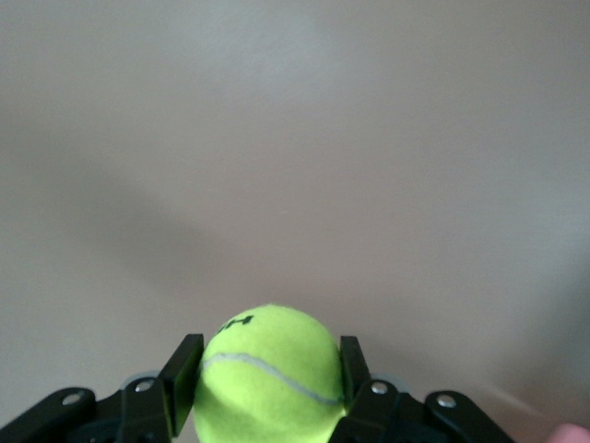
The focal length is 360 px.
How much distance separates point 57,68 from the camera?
1.055 feet

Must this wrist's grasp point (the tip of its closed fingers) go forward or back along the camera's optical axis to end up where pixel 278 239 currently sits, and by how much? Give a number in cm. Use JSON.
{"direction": "forward", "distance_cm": 15.8}

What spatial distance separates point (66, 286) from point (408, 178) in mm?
341

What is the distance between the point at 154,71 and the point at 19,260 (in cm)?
23.0

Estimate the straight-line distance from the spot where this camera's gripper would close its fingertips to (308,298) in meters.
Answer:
0.163

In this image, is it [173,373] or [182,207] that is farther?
[182,207]

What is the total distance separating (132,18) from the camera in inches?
12.18

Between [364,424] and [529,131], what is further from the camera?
[529,131]

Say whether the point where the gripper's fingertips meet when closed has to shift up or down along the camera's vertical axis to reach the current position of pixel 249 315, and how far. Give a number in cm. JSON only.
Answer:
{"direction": "up", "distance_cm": 2.0}

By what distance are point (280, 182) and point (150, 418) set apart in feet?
0.785

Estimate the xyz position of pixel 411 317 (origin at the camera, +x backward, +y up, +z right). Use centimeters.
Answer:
(-31.8, -8.4, 10.2)

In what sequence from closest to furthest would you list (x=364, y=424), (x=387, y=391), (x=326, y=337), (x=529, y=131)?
1. (x=364, y=424)
2. (x=387, y=391)
3. (x=326, y=337)
4. (x=529, y=131)

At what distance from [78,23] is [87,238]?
19.4 cm

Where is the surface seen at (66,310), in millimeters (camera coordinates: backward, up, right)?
(-352, -87, -230)

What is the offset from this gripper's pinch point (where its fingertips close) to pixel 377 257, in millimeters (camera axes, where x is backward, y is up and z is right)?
(-151, 29, 82)

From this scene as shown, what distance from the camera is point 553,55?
281 millimetres

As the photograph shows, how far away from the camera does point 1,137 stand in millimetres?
335

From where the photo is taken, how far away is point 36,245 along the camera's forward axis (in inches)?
13.63

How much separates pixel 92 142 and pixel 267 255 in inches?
7.58

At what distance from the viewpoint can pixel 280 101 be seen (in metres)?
0.306

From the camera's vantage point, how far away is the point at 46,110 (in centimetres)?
32.7

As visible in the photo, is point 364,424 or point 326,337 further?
point 326,337

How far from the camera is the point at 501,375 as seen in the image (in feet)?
1.040

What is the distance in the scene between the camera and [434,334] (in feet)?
1.045

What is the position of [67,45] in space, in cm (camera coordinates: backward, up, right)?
(-31.8, 15.9, -20.6)

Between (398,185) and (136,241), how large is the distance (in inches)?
9.65

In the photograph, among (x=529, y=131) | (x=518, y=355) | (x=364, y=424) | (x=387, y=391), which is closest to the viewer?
(x=364, y=424)
